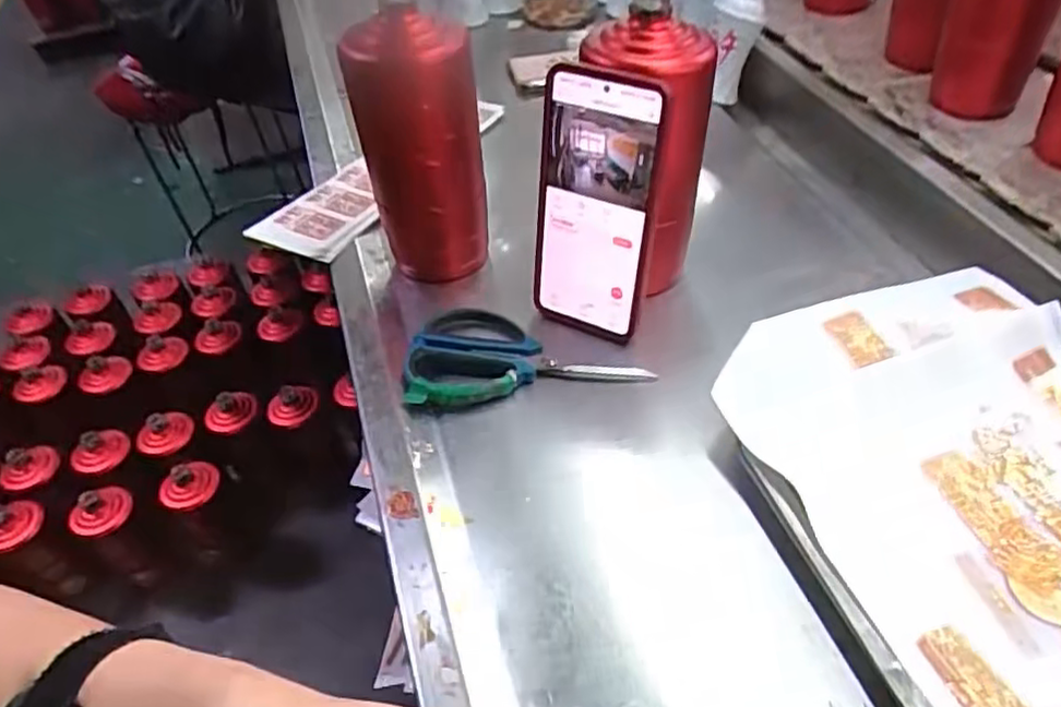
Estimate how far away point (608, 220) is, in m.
0.469
